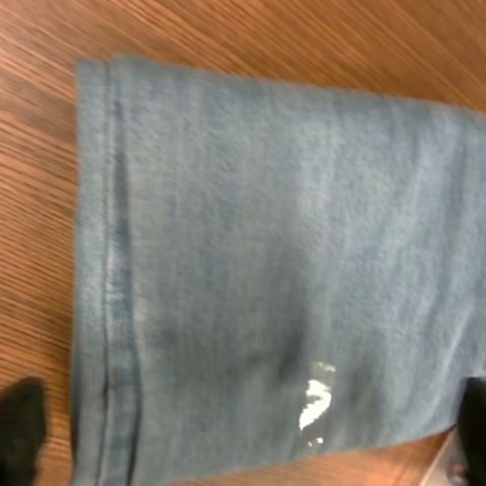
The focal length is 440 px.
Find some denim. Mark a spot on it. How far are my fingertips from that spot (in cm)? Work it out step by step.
Where the fingertips would meet: pixel (250, 399), depth ~ 9.5 cm
Denim: pixel (303, 215), depth ~ 17.5 cm
Ahead = object depth - fingertip depth = 17.5 - 9.5 = 8.0 cm
Right of the fingertips ~ 2.0 cm
Down from the fingertips ~ -4.5 cm
Straight-line distance = sqrt(ahead**2 + right**2 + down**2) = sqrt(8.0**2 + 2.0**2 + (-4.5)**2) = 9.4 cm
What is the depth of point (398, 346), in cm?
19.5
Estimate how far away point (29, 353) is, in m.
0.19
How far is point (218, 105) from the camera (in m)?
0.16
